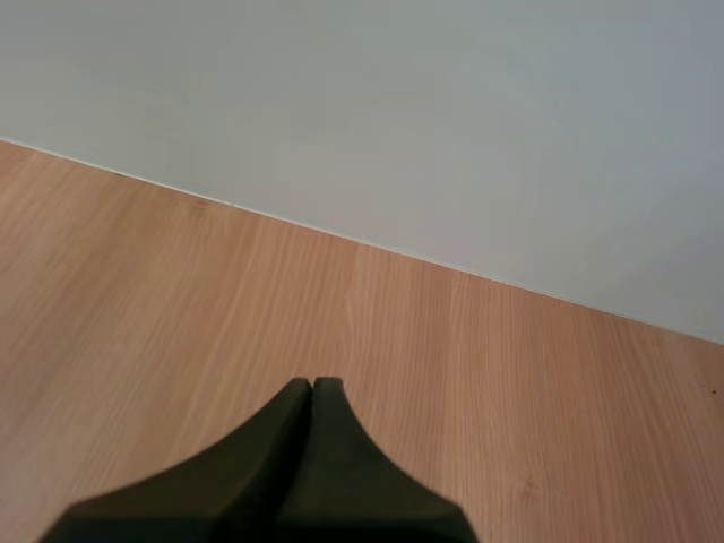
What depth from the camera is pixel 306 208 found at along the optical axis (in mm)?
347

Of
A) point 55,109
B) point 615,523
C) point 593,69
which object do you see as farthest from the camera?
point 55,109

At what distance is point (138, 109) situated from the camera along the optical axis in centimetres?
29.5

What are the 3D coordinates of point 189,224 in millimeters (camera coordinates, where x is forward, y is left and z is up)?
(338, 135, 40)

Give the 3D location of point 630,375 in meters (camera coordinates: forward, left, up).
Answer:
(0.358, -0.219, -0.082)

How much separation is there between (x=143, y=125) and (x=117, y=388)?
0.18 meters

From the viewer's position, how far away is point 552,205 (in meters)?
0.31

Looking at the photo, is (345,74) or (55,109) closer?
(345,74)

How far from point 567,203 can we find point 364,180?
0.14 metres

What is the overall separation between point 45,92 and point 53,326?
161 millimetres

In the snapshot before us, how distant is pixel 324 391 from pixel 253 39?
21.8cm

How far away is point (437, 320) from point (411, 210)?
0.286 feet

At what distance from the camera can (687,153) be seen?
0.26 m

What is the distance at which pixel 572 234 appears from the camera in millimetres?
326

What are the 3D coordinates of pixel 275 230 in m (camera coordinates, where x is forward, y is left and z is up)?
(0.354, 0.072, 0.037)

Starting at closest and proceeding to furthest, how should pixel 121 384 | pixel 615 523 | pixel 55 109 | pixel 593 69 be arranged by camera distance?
pixel 593 69, pixel 121 384, pixel 615 523, pixel 55 109

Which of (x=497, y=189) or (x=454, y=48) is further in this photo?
(x=497, y=189)

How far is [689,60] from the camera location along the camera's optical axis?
0.22 metres

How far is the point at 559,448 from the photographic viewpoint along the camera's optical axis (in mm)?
305

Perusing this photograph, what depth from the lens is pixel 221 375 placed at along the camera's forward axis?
0.28 m

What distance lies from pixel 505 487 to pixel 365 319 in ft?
0.47

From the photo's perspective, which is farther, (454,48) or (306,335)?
(306,335)

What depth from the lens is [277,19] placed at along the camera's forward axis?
23.5 cm
